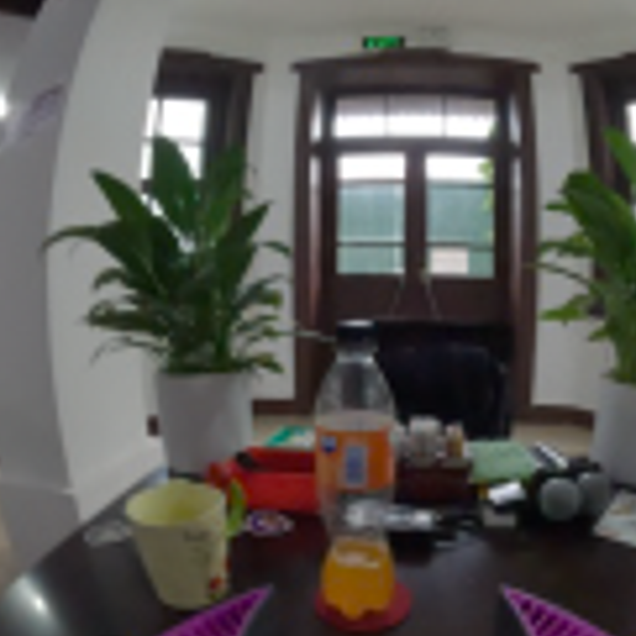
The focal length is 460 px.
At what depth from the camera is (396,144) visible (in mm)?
3736

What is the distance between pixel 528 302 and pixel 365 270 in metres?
1.364

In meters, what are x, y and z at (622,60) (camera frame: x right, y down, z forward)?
(2.171, -2.192, 2.510)

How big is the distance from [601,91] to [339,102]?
7.351 feet

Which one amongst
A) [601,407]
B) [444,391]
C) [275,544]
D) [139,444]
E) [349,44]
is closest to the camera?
[275,544]

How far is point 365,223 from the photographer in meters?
3.845

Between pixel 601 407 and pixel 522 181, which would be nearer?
pixel 601 407

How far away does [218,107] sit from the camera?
3.720 m

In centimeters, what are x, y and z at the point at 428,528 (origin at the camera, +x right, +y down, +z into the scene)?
(11.8, 22.7, 45.3)

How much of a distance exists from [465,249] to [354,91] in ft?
5.773

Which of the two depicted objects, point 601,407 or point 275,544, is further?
point 601,407

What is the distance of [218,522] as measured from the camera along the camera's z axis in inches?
14.22

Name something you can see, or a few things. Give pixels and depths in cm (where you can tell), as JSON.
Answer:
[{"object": "small orange cup", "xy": [360, 580], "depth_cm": 32.0}, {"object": "yellow-green mug", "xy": [181, 533], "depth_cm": 33.4}, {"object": "red box", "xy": [275, 480], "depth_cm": 53.3}, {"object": "doorway", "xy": [417, 207], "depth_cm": 371.9}, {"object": "clear bottle", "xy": [354, 407]}]

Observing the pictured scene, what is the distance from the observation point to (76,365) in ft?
4.227

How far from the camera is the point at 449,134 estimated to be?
11.890ft

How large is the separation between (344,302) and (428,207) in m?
1.071

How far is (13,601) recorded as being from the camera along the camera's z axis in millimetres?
318

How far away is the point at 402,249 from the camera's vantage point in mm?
3773
